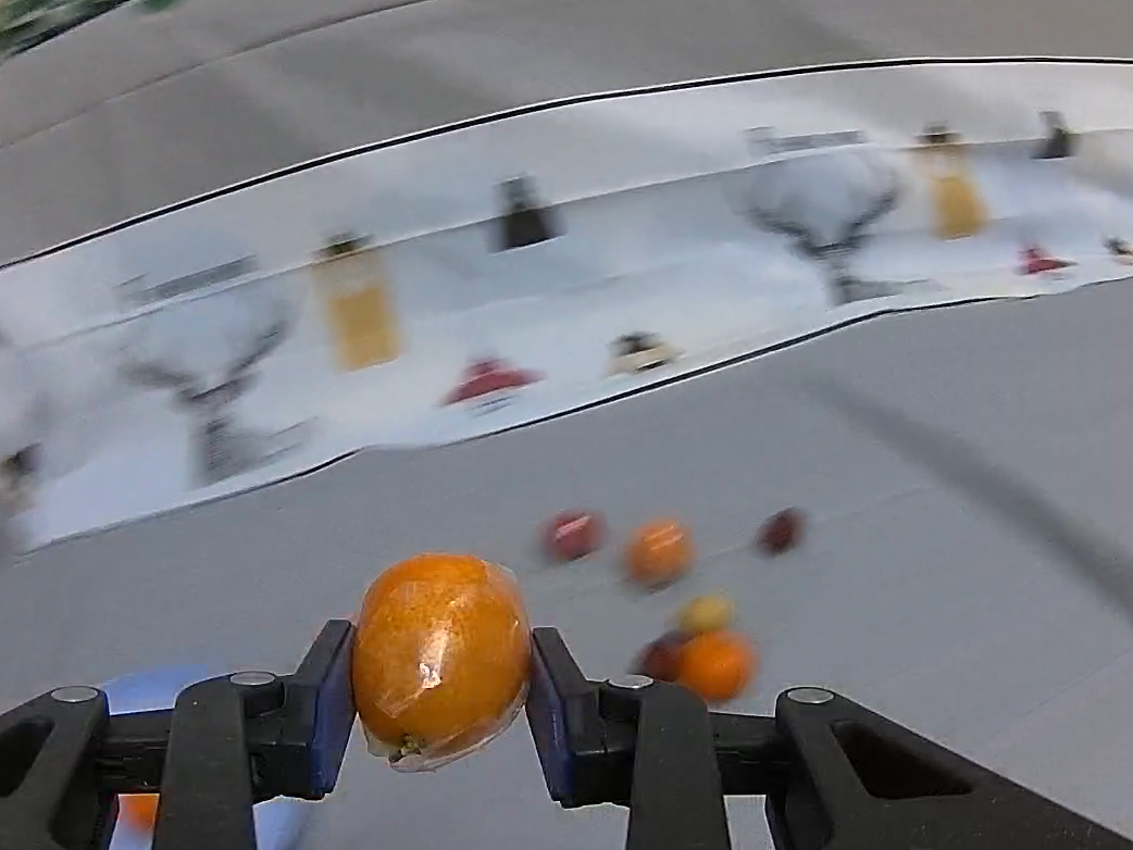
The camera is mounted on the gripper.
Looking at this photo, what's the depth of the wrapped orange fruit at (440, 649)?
The depth is 0.12 m.
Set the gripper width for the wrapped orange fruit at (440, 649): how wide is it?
The wrapped orange fruit at (440, 649): about 0.03 m.
